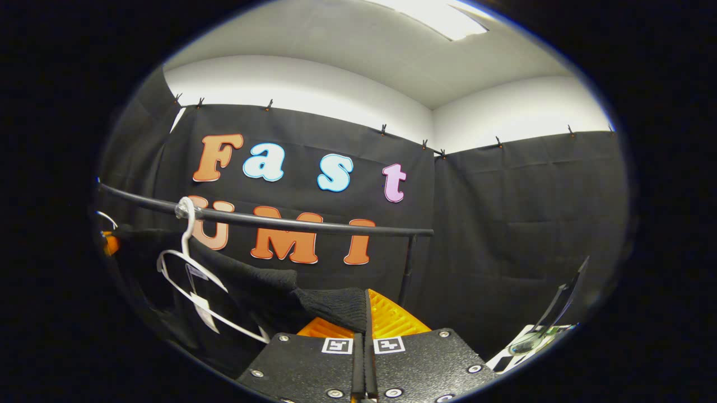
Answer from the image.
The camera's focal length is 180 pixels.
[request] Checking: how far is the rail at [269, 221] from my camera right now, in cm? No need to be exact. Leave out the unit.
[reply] 24
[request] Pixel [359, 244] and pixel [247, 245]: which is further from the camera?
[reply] pixel [359, 244]
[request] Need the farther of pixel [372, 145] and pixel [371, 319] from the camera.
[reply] pixel [372, 145]
